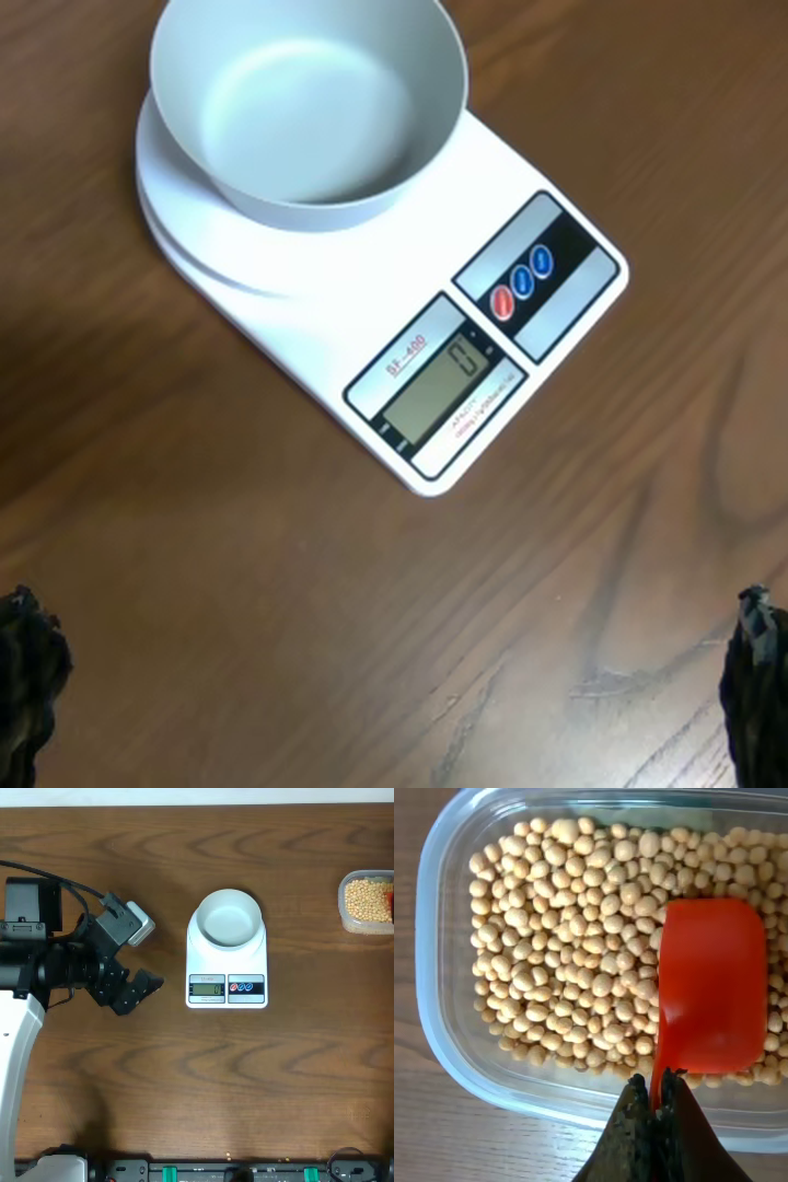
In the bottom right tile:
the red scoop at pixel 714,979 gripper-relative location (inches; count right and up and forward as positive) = [1, 1, 1]
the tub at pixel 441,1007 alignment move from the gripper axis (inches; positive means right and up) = [-3, 0]
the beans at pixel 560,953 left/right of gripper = left
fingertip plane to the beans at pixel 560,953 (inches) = 2
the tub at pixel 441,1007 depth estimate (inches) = 5
